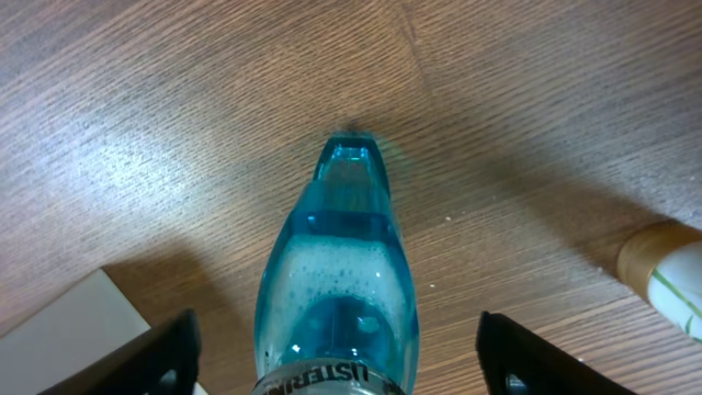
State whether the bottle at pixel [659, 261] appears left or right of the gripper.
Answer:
Right
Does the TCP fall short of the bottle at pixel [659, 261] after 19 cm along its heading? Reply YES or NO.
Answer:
NO
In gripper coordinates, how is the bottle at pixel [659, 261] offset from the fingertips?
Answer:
Right by 15.9 cm, down by 3.4 cm, forward by 7.9 cm
